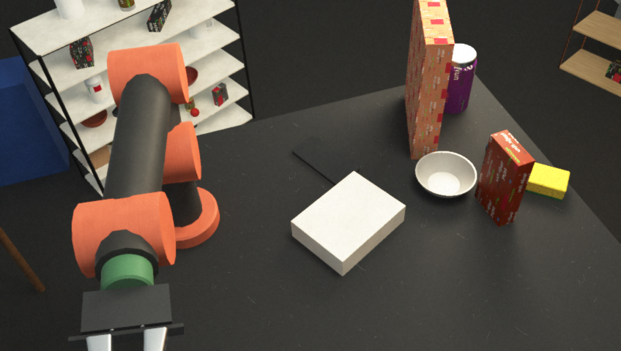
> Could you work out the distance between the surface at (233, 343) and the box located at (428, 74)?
roughly 0.599 meters
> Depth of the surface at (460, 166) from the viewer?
roughly 1.187 meters
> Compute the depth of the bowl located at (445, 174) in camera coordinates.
roughly 1.196 meters
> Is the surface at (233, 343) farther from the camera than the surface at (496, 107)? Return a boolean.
false
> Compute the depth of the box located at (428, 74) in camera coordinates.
roughly 1.066 meters
